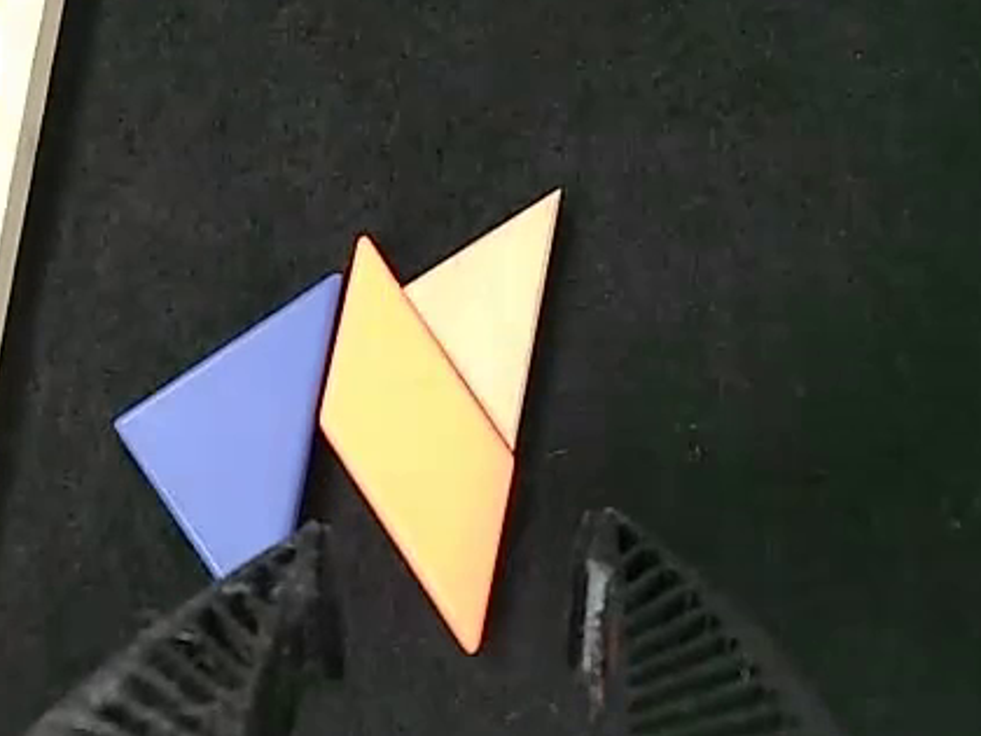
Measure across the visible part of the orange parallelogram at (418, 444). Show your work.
Physical size: about 2.5 cm
Edge pixels: (358, 483), (480, 405)
Size in the image = sqrt((480 - 358)^2 + (483 - 405)^2) = 145 px
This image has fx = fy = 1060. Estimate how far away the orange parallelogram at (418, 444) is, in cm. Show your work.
Distance = focal length * physical size / size in the image = 1060 * 2.5 / 145 = 18.3 cm
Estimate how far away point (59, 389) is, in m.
0.19
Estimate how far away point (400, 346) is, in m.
0.19
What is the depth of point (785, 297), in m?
0.20
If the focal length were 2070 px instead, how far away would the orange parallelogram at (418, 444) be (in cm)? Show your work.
Distance = focal length * physical size / size in the image = 2070 * 2.5 / 145 = 35.7 cm
